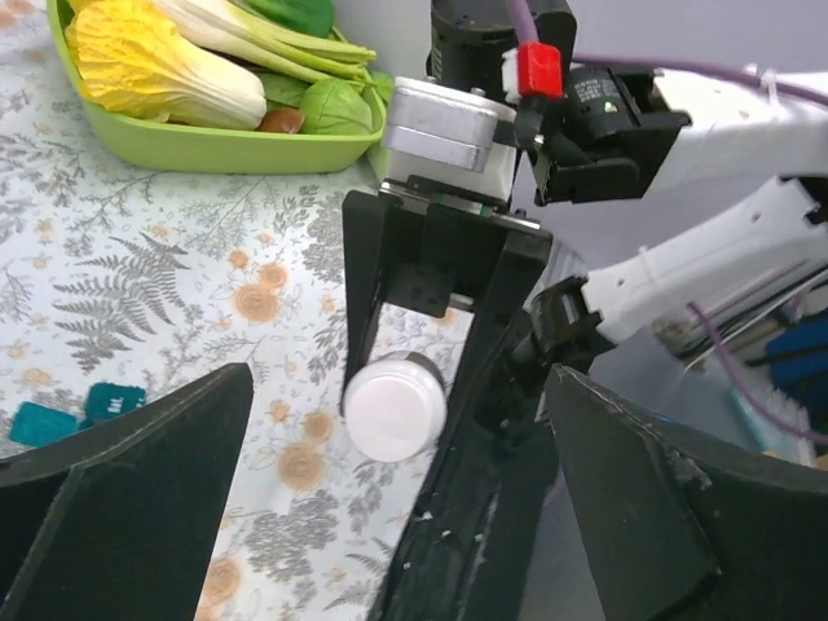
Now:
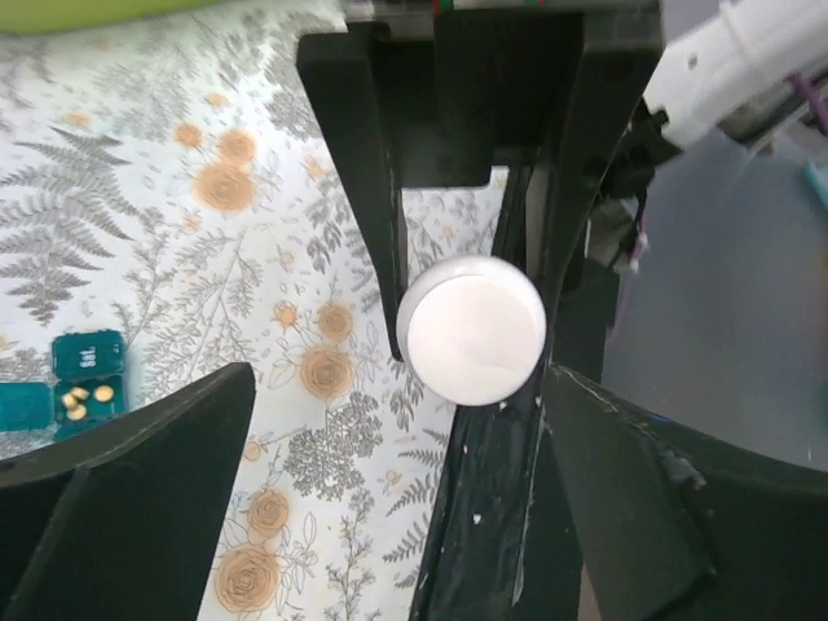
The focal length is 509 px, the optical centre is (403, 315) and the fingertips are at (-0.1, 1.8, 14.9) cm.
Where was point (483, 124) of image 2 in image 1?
[446, 275]
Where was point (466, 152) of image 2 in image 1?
[433, 289]
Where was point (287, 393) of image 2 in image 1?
[263, 477]
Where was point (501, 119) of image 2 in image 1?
[458, 276]
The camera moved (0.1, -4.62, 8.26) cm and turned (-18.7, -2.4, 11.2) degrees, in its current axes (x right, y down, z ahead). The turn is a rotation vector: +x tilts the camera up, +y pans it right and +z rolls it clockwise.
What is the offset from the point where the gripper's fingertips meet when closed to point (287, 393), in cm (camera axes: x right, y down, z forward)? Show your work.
Match in image 1: (263, 477)
Lens distortion: small
With the camera's turn undone = (263, 477) rotated by (18.7, 2.4, -11.2) degrees = (309, 326)
Shift in y = 326 - 393 = -67 px
Pixels from centre = 326 - 315 = 11 px
Depth = (focal length * move down - pixels from centre * move ahead) / shift = (509 * (-4.62) - 11 * 8.26) / (-67) = (-2351.58 - 90.86) / (-67) = -2442.44 / (-67) = 36.5 cm
Right of the camera = (x - centre x) * depth / focal length = (287 - 403) * 36.5 / 509 = -8.3 cm
Down from the camera = (y - centre y) * depth / focal length = (393 - 315) * 36.5 / 509 = 5.6 cm
From the fingertips = (right, down, depth) - fingertips = (-8.3, 5.6, 36.5) - (-0.1, 1.8, 14.9) = (-8.2, 3.8, 21.6) cm
If I closed now, would that point be between the fingertips? no
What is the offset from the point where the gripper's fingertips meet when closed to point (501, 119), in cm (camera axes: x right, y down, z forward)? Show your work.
Match in image 1: (458, 276)
Lens distortion: too large to triangulate
Estimated depth ≈ 17.9 cm
Right of the camera = (x - centre x) * depth / focal length = (501 - 403) * 17.9 / 509 = 3.4 cm
Down from the camera = (y - centre y) * depth / focal length = (119 - 315) * 17.9 / 509 = -6.9 cm
From the fingertips = (right, down, depth) - fingertips = (3.4, -6.9, 17.9) - (-0.1, 1.8, 14.9) = (3.5, -8.7, 3.0) cm
If I closed now, would that point be between the fingertips? no
